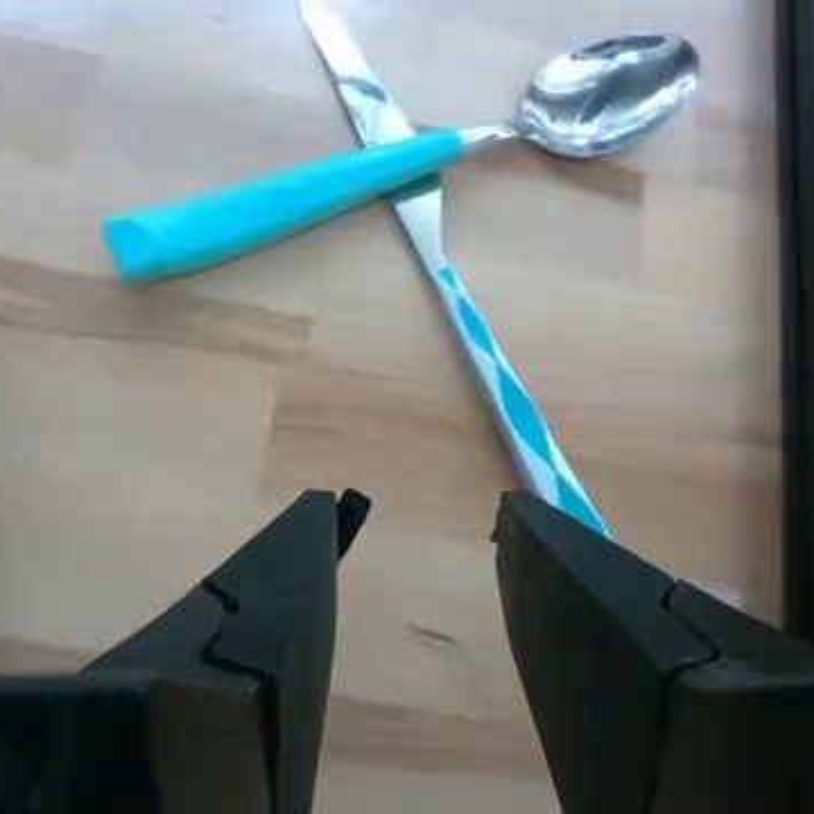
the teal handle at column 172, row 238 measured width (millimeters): 17
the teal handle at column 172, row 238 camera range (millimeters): 205
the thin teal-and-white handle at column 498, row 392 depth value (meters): 0.21
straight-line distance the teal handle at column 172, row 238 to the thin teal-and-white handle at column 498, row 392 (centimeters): 10
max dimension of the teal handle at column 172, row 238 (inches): 4
